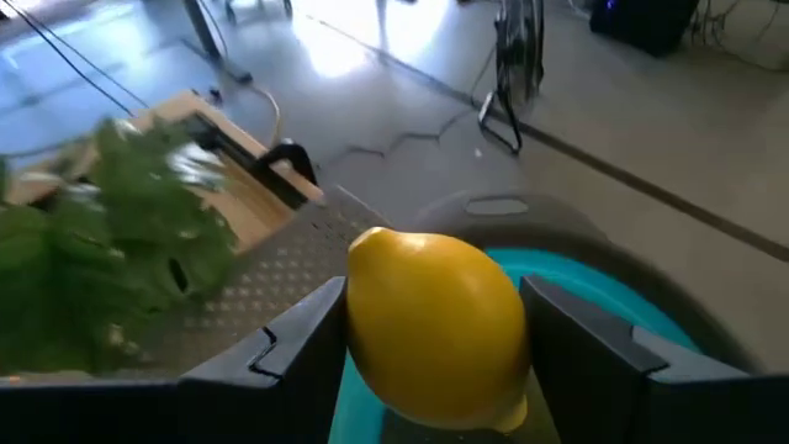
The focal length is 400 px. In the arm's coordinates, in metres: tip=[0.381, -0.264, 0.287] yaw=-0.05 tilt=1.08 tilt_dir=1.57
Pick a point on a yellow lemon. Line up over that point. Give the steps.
Yellow lemon: at (430, 327)
Going straight down, the gripper lands at: (441, 290)
Offset right in the picture: about -0.003 m
Offset up in the picture: about -0.020 m
Picture right, in the arm's axes = (cos(yaw), sin(yaw)) = (cos(-0.05), sin(-0.05)) = (0.999, -0.050)
Picture up, in the arm's axes = (-sin(yaw), cos(yaw)) = (0.050, 0.999)
Move = offset right * picture right + offset up * picture up = -0.003 * (0.999, -0.050) + (-0.020) * (0.050, 0.999) = (-0.004, -0.020) m
Target = tip + move = (0.381, -0.264) + (-0.004, -0.020) = (0.377, -0.284) m
Distance to move = sqrt((-0.004)^2 + (-0.020)^2) = 0.02040 m
Lined up before the move (within 0.02 m)? 0.02040 >= 0.02, so no
